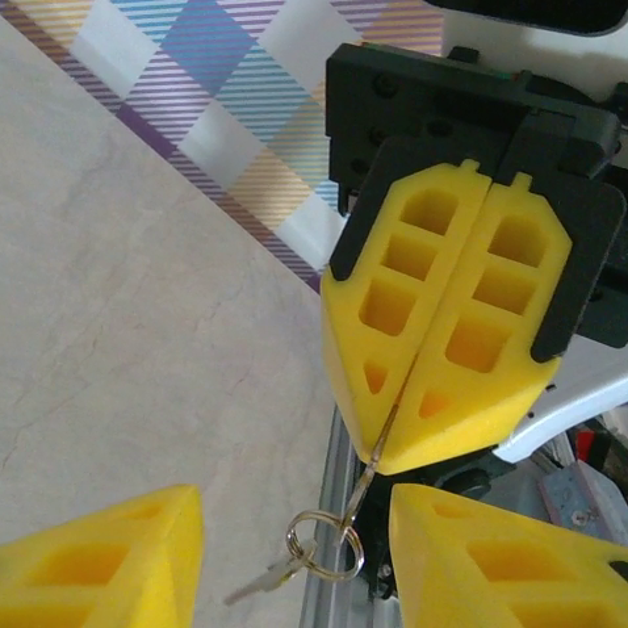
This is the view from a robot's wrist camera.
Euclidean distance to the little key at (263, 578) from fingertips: 33.2 centimetres
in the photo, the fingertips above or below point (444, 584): above
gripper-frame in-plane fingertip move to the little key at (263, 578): left 2.2 centimetres and down 27.1 centimetres
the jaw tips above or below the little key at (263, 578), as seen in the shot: above
